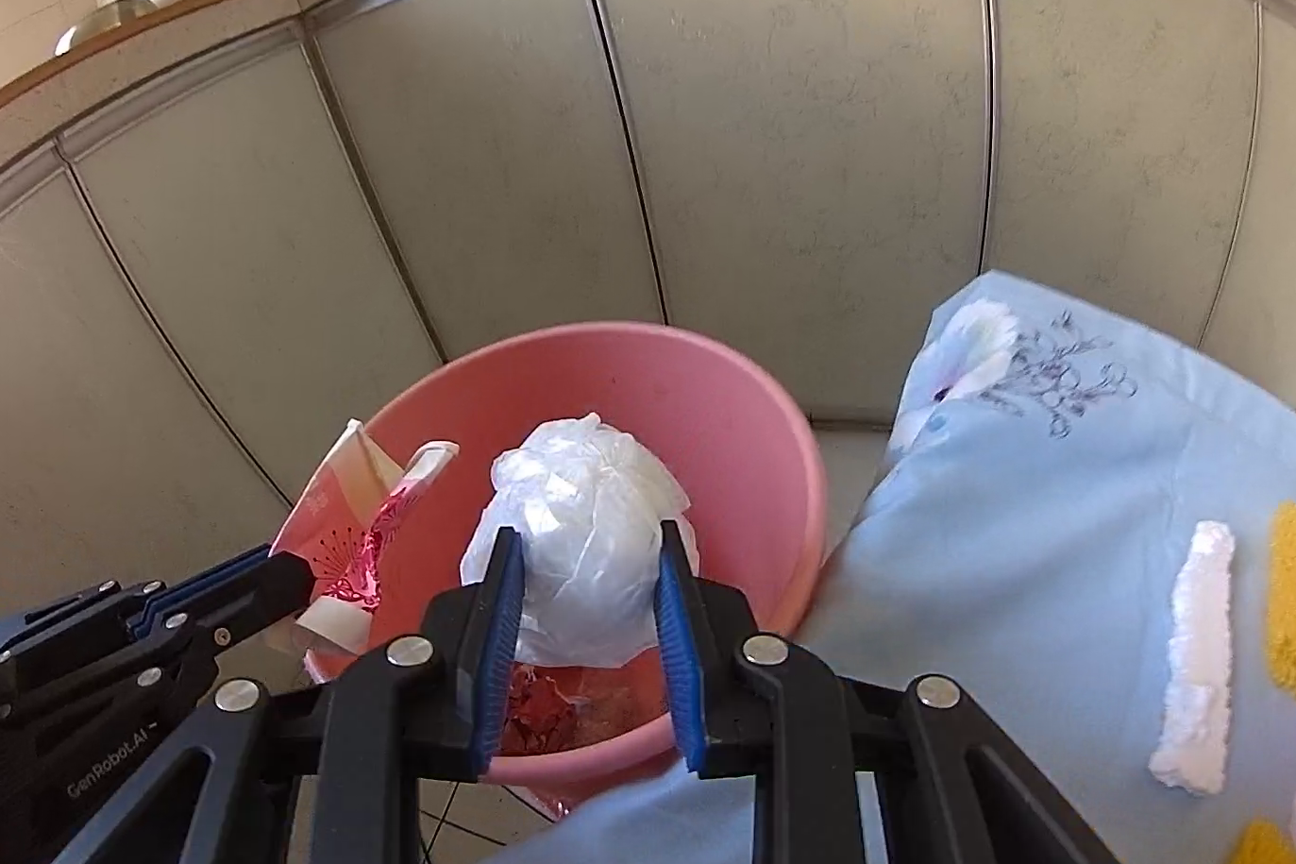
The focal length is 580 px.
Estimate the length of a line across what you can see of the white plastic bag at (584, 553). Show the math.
Actual size ~ 5.3 cm
Edge pixels: (515, 450), (648, 647)
Apparent size = sqrt((648 - 515)**2 + (647 - 450)**2) = 238 px
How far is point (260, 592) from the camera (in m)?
0.140
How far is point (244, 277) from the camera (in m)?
0.565
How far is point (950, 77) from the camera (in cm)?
42.1
